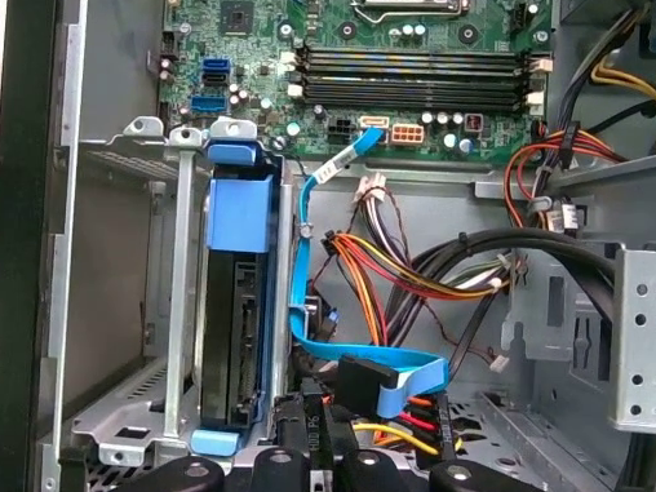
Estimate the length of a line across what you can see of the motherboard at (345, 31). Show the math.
Physical size ≈ 24.7 cm
Edge pixels: (164, 27), (550, 36)
Apparent size = √((550 - 164)² + (36 - 27)²) = 386 px
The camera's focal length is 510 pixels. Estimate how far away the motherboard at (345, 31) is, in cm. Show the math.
Distance from the camera = focal length × physical size / apparent size = 510 × 24.7 / 386 = 32.6 cm
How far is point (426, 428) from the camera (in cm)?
17.3
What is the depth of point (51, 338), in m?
0.18
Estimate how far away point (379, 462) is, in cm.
11.1
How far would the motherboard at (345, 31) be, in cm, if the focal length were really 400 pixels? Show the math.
Distance from the camera = focal length × physical size / apparent size = 400 × 24.7 / 386 = 25.6 cm
